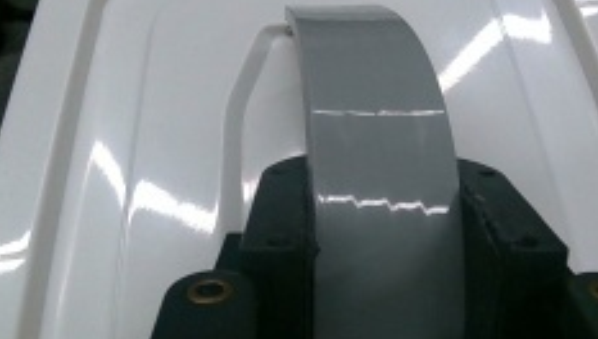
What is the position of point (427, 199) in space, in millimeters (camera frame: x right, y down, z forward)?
(21, 5, 89)

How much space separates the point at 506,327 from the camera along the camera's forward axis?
0.07 m

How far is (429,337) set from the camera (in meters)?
0.09

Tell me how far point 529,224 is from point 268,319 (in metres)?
0.04

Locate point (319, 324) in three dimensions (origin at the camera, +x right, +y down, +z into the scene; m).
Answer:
(0.003, 0.023, 0.084)

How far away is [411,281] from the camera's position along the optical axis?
0.280ft

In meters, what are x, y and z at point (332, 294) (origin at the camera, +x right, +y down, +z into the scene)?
(0.005, 0.019, 0.084)

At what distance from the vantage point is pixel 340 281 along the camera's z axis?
8.5 centimetres

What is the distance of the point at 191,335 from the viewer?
0.06 metres

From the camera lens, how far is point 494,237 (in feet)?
0.25

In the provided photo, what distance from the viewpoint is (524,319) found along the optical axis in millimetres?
74

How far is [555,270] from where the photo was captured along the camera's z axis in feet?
0.24

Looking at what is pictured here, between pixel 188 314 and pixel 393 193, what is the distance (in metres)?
0.04

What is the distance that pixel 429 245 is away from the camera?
8.7 centimetres
